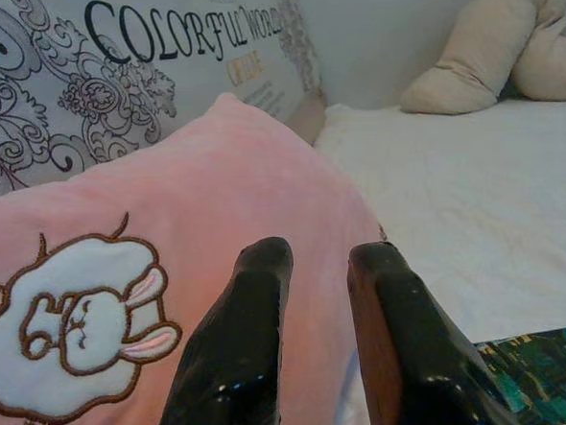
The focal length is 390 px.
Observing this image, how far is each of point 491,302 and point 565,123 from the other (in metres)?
0.646

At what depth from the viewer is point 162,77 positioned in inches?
17.80

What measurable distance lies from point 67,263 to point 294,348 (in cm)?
12.8

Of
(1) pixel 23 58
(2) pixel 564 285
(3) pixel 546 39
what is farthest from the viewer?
(3) pixel 546 39

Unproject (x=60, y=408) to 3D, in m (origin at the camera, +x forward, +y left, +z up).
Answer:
(0.156, 0.090, -0.079)

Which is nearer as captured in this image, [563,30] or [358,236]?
[358,236]

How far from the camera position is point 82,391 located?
0.161 meters

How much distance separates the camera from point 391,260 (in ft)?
0.277

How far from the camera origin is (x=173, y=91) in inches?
18.27

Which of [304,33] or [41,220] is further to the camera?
[304,33]

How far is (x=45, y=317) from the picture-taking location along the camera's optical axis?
166 millimetres

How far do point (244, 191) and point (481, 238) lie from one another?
1.144 ft

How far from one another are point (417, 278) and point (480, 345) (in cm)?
29.3

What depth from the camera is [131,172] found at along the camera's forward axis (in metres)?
0.243

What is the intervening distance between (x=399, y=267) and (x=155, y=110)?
40.2cm

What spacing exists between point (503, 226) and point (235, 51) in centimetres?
50.2

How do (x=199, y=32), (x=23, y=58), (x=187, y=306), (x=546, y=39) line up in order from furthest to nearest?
1. (x=546, y=39)
2. (x=199, y=32)
3. (x=23, y=58)
4. (x=187, y=306)

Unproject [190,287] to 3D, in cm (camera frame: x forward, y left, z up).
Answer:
(20.4, 4.9, -3.9)

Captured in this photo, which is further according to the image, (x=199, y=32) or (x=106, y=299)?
(x=199, y=32)

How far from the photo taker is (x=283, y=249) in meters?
0.101

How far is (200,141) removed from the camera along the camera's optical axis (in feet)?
1.002

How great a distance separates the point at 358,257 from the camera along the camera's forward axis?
3.67 inches

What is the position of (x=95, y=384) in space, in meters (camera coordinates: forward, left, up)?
(0.164, 0.079, -0.073)
